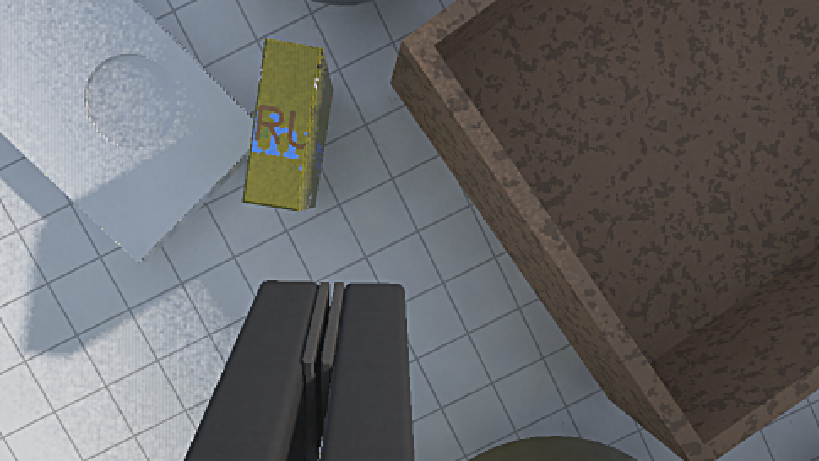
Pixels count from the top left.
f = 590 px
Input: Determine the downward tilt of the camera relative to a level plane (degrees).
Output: 84°
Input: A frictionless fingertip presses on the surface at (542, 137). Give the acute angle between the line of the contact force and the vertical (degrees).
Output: 0°
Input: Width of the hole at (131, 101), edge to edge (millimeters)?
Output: 36 mm
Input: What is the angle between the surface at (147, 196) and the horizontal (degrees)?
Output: 0°
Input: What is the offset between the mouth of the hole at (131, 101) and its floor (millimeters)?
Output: 3 mm
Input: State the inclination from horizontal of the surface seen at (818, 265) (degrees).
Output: 90°
